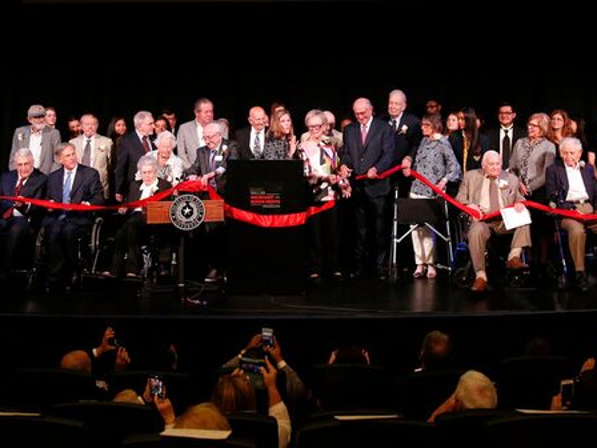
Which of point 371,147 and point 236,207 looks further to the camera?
point 371,147

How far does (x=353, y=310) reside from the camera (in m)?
7.70

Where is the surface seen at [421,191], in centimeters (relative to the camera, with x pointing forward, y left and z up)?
(978, -116, 31)

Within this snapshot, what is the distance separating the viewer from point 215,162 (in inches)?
382

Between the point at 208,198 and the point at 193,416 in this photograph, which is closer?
the point at 193,416

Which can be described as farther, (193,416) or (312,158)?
(312,158)

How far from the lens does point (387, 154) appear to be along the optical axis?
393 inches

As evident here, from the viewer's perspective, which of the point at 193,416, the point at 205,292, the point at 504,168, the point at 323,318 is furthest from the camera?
the point at 504,168

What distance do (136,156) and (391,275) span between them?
9.72 feet

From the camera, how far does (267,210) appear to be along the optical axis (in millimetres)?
8124

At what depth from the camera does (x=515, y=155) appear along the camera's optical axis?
402 inches

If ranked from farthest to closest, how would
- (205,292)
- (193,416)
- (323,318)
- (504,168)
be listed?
(504,168) > (205,292) > (323,318) > (193,416)

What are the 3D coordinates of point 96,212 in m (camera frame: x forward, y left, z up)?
(9.34, 1.81, 0.10)

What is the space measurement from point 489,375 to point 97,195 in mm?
4796

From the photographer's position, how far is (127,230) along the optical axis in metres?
9.08

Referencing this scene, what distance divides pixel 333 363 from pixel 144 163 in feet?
13.3

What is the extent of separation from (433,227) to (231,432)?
5.82 m

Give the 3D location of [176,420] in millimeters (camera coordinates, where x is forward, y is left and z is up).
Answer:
(3991, 468, -754)

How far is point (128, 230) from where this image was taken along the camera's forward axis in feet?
29.8

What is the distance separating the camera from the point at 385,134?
10.0 meters

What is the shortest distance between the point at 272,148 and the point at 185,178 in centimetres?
86

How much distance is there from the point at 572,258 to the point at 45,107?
6630mm

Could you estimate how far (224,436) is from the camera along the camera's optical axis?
369 cm
